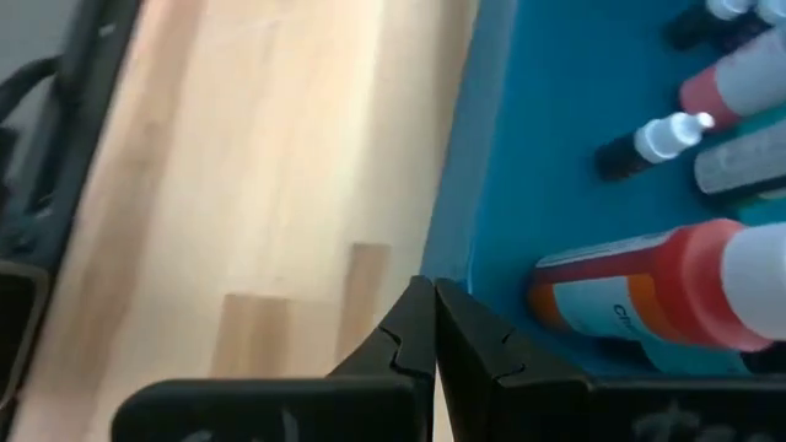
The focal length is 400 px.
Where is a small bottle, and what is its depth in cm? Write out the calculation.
Pixel: (651, 146)
Edge pixels: (647, 124), (662, 161)
Size in pixels = sqrt((662 - 647)**2 + (161 - 124)**2) = 40 px
True size ~ 1.6 cm
Depth = focal length * true size / size in pixels = 400 * 1.6 / 40 = 16.0 cm
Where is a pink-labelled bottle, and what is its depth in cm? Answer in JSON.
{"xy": [735, 90], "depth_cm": 17.6}
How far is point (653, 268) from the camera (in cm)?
11.4
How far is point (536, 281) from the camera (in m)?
0.162
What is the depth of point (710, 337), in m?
0.104
